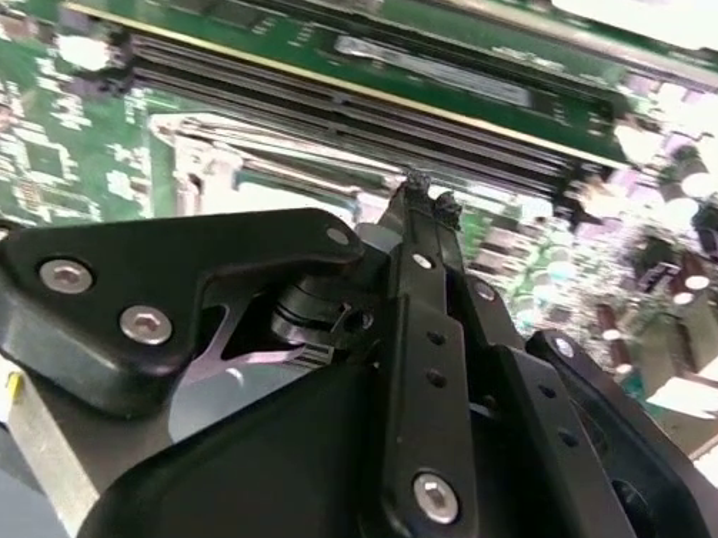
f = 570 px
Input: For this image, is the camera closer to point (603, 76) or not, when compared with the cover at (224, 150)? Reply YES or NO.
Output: YES.
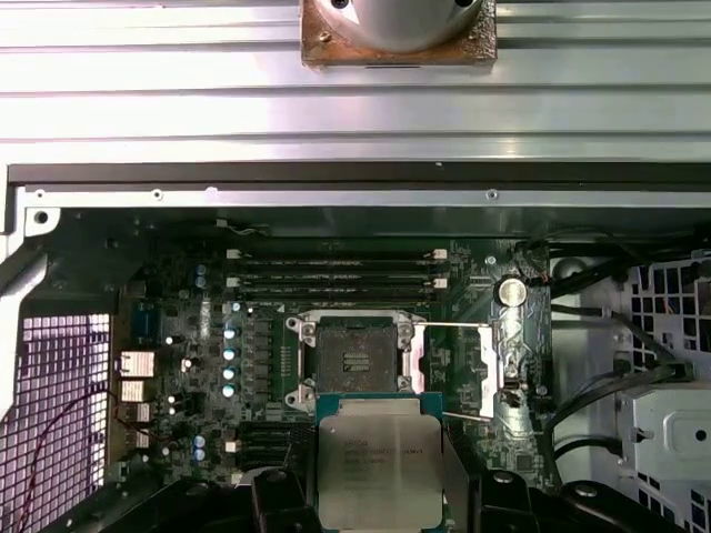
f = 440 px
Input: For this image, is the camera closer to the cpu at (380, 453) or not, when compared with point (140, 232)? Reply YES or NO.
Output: YES.
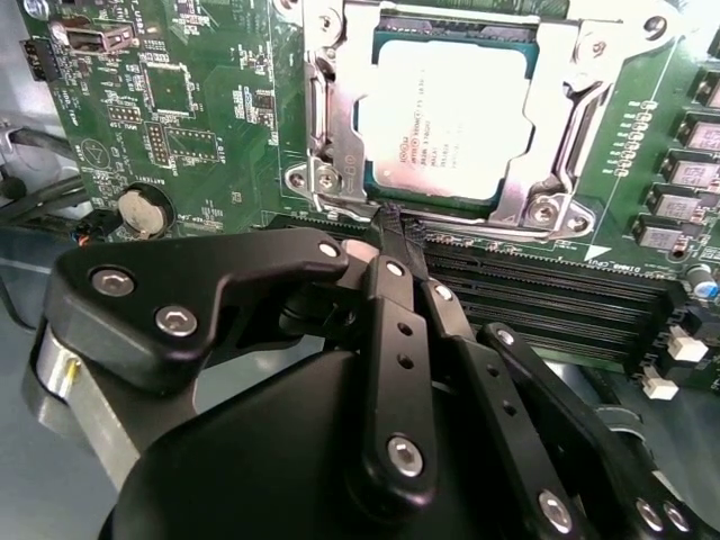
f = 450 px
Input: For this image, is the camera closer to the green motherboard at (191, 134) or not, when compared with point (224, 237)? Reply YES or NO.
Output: NO.
